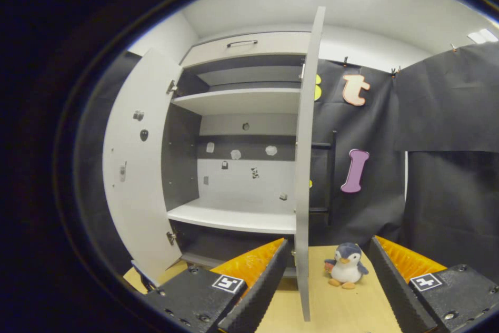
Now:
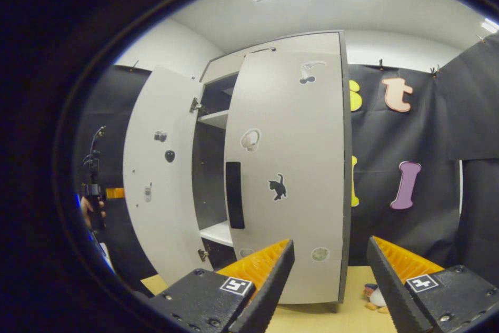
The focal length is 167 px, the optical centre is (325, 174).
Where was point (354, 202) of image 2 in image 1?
[309, 185]
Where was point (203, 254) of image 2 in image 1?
[171, 237]
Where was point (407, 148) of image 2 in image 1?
[357, 137]
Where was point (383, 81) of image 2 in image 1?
[344, 77]
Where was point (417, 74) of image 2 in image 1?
[377, 72]
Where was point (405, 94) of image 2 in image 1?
[362, 89]
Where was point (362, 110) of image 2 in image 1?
[320, 101]
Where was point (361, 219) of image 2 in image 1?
[313, 200]
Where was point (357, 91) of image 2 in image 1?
[318, 84]
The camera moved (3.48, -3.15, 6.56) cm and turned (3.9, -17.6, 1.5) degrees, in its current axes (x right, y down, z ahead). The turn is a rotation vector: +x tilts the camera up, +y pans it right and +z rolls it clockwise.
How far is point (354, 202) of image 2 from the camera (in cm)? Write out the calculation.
In image 1: (309, 185)
Lens distortion: too large to triangulate
Depth by eye: about 84.4 cm
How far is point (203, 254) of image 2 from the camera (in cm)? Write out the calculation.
In image 1: (171, 237)
Lens distortion: too large to triangulate
Depth by eye: about 40.8 cm
